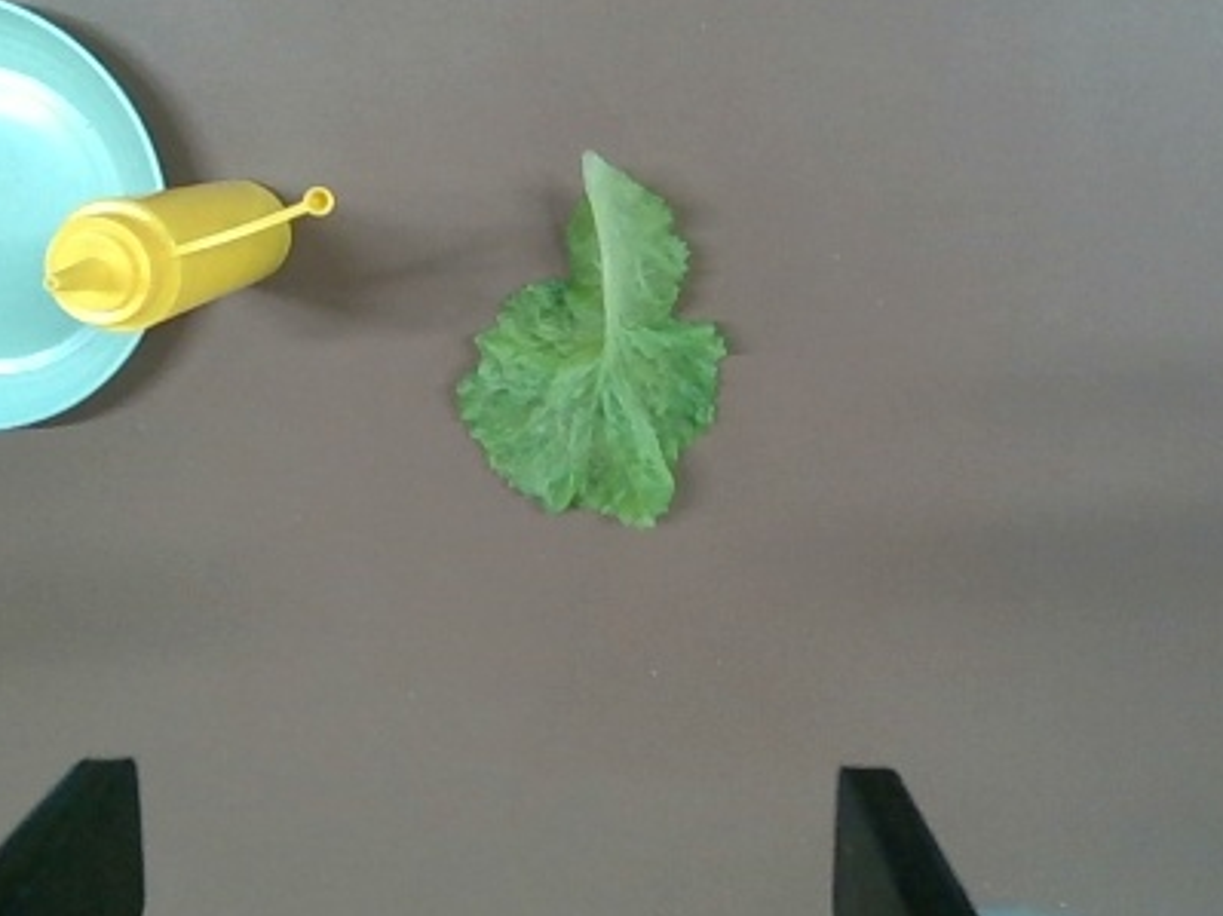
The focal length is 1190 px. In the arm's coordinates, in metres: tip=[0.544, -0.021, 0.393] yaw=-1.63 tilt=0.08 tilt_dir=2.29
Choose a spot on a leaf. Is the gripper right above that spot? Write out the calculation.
Leaf: pixel (586, 396)
Spot straight below the gripper: (594, 348)
Offset right in the image ≈ -0.004 m
Offset up in the image ≈ -0.022 m
Image right, in the arm's axes = (cos(yaw), sin(yaw)) = (cos(-1.63), sin(-1.63)) = (-0.059, -0.998)
Image up, in the arm's axes = (-sin(yaw), cos(yaw)) = (0.998, -0.059)
Move = offset right * image right + offset up * image up = -0.004 * (-0.059, -0.998) + (-0.022) * (0.998, -0.059) = (-0.022, 0.005) m
New position = tip + move = (0.544, -0.021) + (-0.022, 0.005) = (0.522, -0.016) m
Length of the move = sqrt((-0.022)^2 + 0.005^2) = 0.023 m
Lined up (within 0.02 m)? 0.023 >= 0.02, so no
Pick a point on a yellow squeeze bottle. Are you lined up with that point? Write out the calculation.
Yellow squeeze bottle: pixel (145, 258)
Spot straight below the gripper: (594, 348)
Offset right in the image ≈ -0.148 m
Offset up in the image ≈ 0.054 m
Image right, in the arm's axes = (cos(yaw), sin(yaw)) = (cos(-1.63), sin(-1.63)) = (-0.059, -0.998)
Image up, in the arm's axes = (-sin(yaw), cos(yaw)) = (0.998, -0.059)
Move = offset right * image right + offset up * image up = -0.148 * (-0.059, -0.998) + 0.054 * (0.998, -0.059) = (0.063, 0.145) m
New position = tip + move = (0.544, -0.021) + (0.063, 0.145) = (0.607, 0.124) m
Length of the move = sqrt(0.063^2 + 0.145^2) = 0.158 m
Lined up (within 0.02 m)? 0.158 >= 0.02, so no
